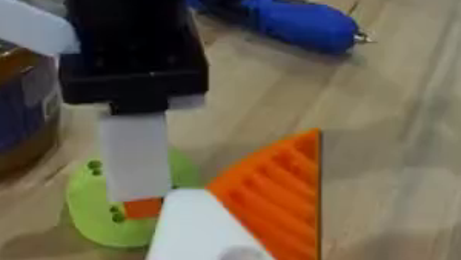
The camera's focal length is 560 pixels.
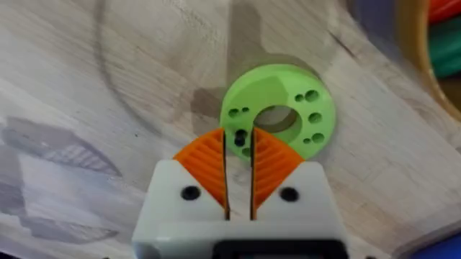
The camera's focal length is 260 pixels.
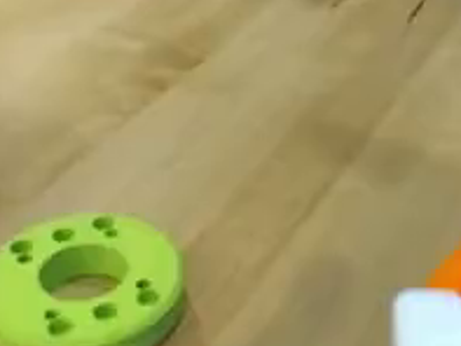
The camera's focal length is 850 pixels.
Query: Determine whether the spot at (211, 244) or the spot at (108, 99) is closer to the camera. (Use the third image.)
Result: spot at (211, 244)
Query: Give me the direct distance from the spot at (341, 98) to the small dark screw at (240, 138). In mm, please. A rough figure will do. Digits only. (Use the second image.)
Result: 88
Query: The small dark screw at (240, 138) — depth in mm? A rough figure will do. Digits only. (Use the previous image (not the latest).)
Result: 199
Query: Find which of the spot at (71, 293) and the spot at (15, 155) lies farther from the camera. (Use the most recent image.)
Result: spot at (15, 155)
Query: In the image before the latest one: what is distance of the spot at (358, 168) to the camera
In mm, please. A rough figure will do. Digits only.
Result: 252
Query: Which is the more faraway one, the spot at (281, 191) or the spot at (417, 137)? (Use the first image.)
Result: spot at (417, 137)
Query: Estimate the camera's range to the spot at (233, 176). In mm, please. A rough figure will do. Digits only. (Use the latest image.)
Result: 489
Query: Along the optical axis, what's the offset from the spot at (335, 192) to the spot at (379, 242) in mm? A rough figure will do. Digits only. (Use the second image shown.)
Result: 46
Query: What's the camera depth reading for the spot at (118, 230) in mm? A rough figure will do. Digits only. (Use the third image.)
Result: 417
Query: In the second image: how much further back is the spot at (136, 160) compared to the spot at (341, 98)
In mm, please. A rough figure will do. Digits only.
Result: 40
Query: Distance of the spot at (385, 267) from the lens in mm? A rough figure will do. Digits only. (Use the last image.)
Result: 424
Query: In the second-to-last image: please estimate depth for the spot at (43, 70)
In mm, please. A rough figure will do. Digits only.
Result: 203
